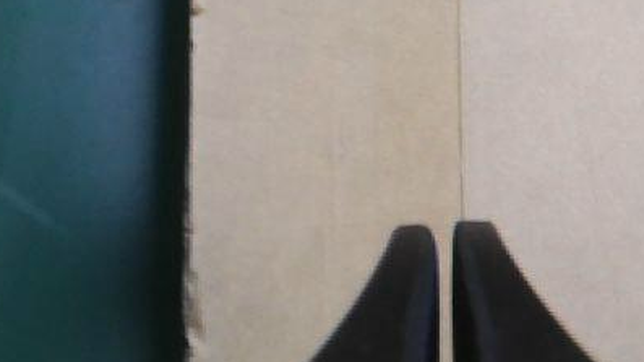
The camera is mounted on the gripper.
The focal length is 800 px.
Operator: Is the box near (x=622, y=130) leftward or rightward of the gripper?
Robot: Right
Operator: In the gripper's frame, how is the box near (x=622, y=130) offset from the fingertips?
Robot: 2.6 inches right, 2.0 inches down, 6.4 inches forward
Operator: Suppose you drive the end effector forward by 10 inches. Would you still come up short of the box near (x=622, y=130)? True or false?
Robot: False
